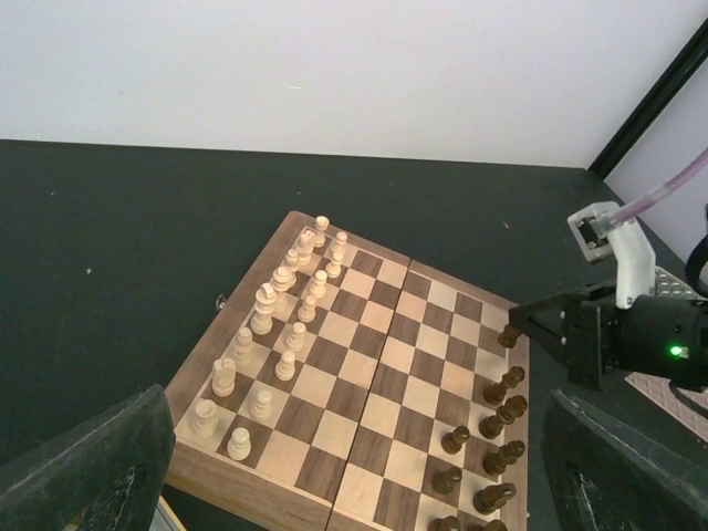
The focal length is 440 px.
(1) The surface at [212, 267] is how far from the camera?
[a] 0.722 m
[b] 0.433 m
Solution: b
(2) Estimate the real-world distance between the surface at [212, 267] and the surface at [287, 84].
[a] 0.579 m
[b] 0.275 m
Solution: b
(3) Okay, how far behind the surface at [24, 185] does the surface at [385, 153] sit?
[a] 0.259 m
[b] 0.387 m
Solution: a
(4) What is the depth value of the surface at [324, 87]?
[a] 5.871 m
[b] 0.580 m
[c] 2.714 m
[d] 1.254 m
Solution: b
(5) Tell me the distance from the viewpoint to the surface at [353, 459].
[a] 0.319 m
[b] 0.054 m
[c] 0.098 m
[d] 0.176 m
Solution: a
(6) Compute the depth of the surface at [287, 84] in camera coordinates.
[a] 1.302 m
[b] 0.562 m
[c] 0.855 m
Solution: b
